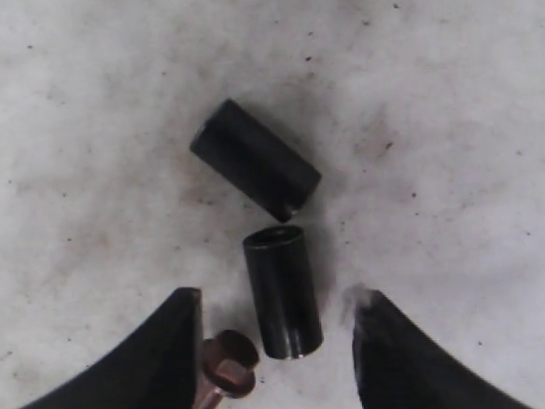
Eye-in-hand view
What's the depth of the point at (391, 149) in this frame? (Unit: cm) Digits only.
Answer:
13
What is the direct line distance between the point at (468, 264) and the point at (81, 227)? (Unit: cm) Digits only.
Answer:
12
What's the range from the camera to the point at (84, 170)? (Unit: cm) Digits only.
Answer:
13
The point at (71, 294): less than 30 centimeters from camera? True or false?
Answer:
True.
